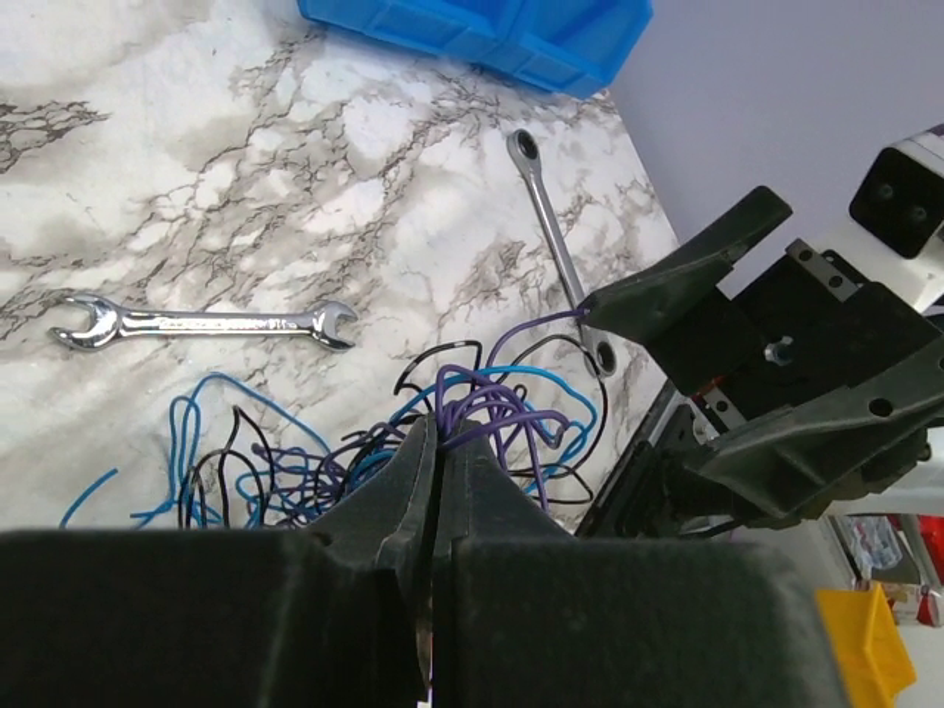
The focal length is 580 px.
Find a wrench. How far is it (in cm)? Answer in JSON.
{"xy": [112, 323], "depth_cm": 25.3}
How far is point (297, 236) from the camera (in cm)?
33.4
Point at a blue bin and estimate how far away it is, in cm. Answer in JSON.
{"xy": [605, 30], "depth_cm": 53.6}
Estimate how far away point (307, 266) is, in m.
0.335
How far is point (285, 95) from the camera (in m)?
0.351
